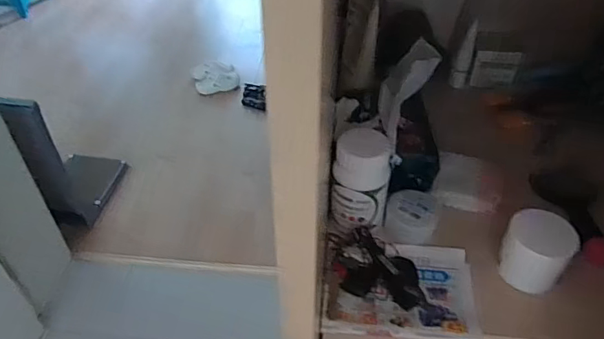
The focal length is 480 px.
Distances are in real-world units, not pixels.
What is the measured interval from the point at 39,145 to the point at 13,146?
0.108m

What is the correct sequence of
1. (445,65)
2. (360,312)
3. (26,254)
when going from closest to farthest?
(360,312), (445,65), (26,254)

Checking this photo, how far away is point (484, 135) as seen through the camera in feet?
2.121

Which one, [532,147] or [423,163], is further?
[532,147]

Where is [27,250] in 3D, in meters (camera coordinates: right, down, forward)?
(-0.950, 0.282, 1.663)

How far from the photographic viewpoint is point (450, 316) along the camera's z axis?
1.471ft

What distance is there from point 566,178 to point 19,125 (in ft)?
5.003

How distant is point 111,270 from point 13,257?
0.520m

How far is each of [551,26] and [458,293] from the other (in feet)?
1.981

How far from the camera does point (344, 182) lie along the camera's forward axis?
48.3cm

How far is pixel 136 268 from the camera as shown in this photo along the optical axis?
1.585m

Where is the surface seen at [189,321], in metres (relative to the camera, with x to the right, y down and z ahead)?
(-0.378, 0.515, 1.625)

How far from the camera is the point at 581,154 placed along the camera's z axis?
0.603 m

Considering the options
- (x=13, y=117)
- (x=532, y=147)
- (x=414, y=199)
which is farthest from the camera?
(x=13, y=117)

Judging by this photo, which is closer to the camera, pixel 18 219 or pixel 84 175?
pixel 18 219

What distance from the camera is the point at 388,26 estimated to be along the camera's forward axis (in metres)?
0.751

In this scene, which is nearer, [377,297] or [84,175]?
[377,297]

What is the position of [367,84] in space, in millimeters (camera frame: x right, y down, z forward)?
(86, -111, 628)

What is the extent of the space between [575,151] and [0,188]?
1540 mm

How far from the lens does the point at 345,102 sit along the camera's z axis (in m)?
0.586

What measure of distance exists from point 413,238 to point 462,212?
0.224 feet

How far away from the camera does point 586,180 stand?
578 millimetres

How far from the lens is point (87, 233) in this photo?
193.6 cm
